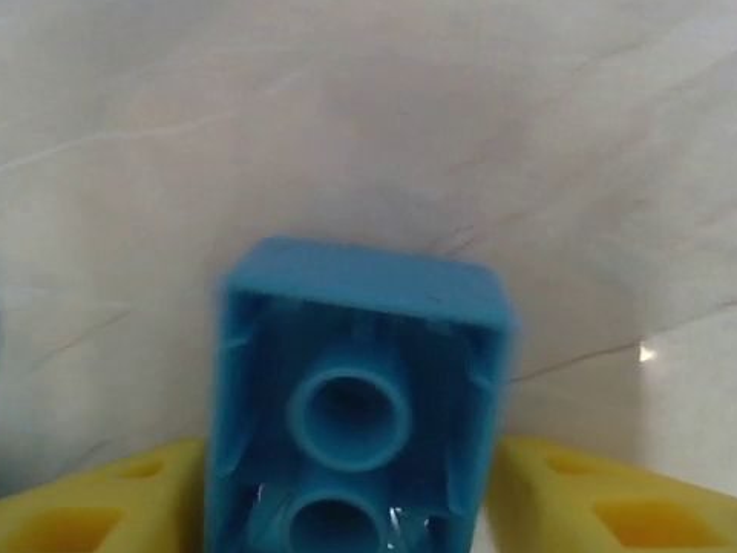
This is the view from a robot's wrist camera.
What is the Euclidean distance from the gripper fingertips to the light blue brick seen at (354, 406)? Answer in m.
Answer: 0.022 m
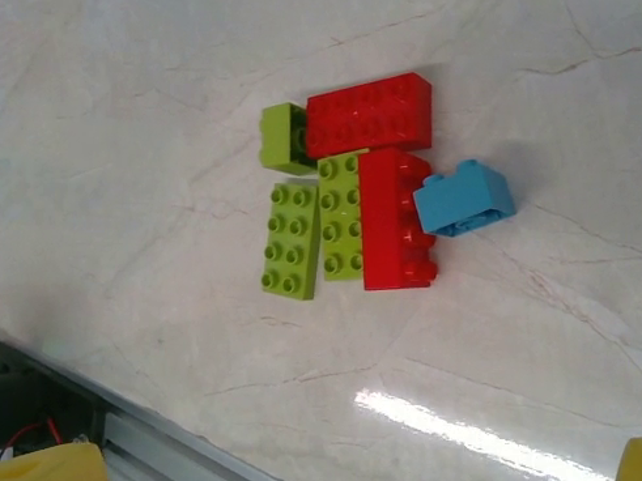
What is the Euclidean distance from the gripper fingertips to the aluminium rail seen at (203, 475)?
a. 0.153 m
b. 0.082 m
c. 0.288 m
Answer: c
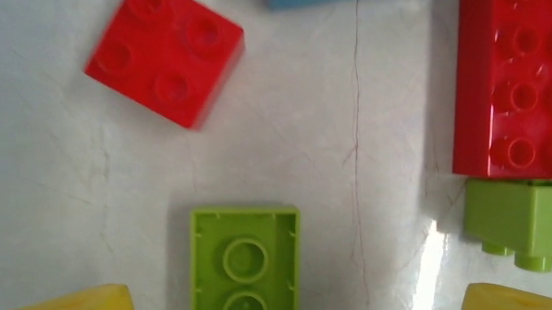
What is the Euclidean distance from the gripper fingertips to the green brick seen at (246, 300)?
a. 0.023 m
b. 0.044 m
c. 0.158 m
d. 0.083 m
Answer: a
